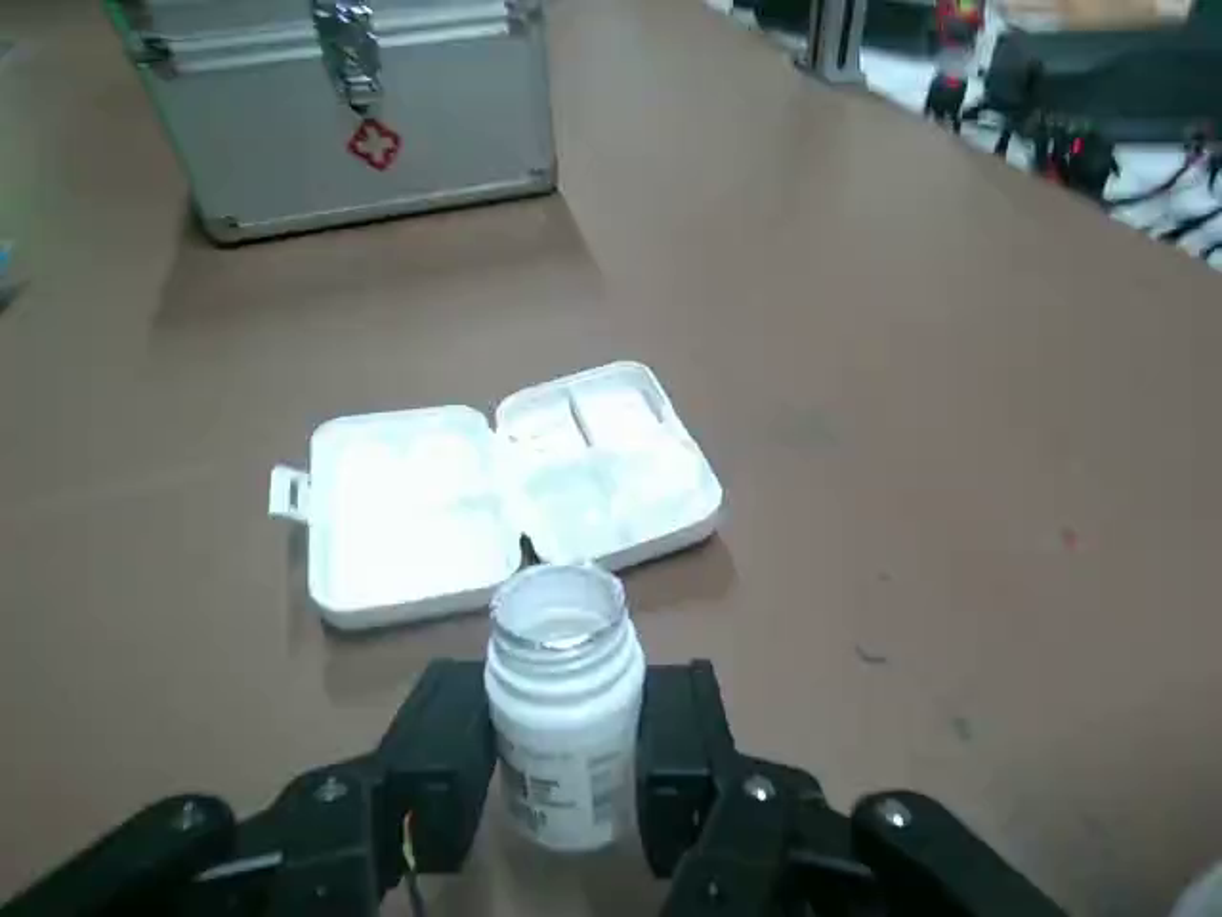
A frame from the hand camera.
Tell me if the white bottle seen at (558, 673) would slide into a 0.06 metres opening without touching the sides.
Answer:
yep
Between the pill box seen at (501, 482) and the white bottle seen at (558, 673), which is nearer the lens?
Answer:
the white bottle
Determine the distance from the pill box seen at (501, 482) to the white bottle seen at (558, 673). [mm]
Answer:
186 millimetres
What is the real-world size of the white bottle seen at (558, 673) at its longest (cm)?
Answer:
5.5 centimetres
